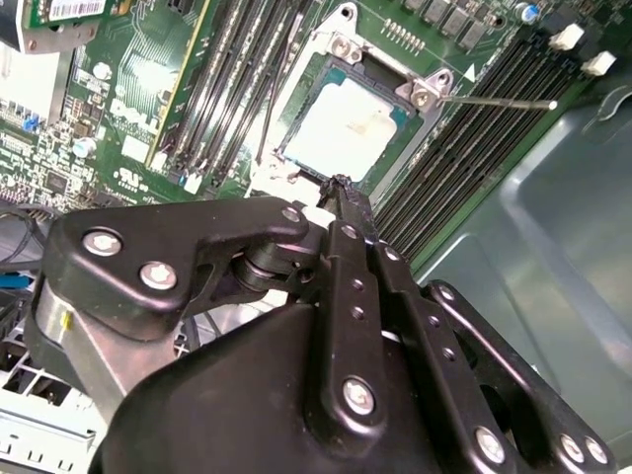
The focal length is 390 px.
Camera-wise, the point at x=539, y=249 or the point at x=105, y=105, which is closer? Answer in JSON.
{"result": "point at x=539, y=249"}

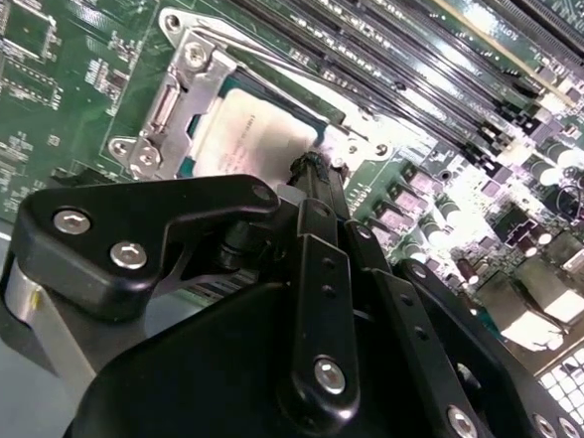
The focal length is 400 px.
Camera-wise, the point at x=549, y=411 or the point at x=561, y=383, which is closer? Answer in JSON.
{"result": "point at x=549, y=411"}

